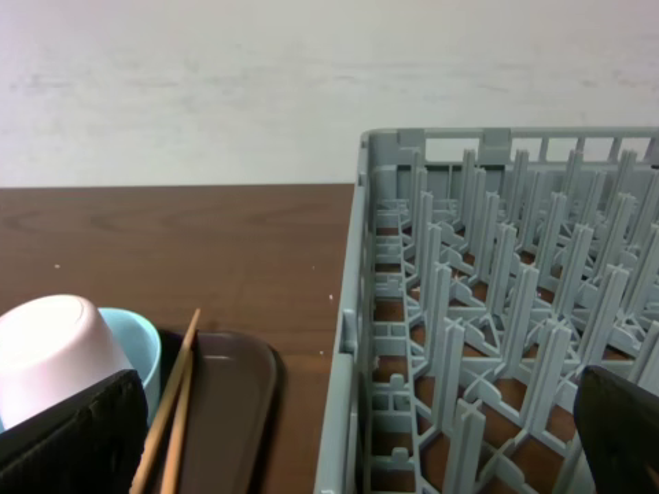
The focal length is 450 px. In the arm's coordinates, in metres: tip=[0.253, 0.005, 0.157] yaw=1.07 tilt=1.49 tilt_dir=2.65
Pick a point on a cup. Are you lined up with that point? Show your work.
Cup: at (50, 351)
Where the gripper would land if lowered straight down: below the image
Gap right in the image ≈ -0.161 m
Gap up in the image ≈ 0.106 m
Image right, in the arm's axes = (cos(yaw), sin(yaw)) = (cos(1.07), sin(1.07)) = (0.480, 0.877)
Image up, in the arm's axes = (-sin(yaw), cos(yaw)) = (-0.877, 0.480)
Move = gap right × image right + gap up × image up = -0.161 × (0.480, 0.877) + 0.106 × (-0.877, 0.480) = (-0.170, -0.090) m
New position = tip + move = (0.253, 0.005) + (-0.170, -0.090) = (0.083, -0.085) m
Length of the move = √((-0.170)² + (-0.090)²) = 0.192 m
Lined up (within 0.02 m)? 0.192 ≥ 0.02, so no
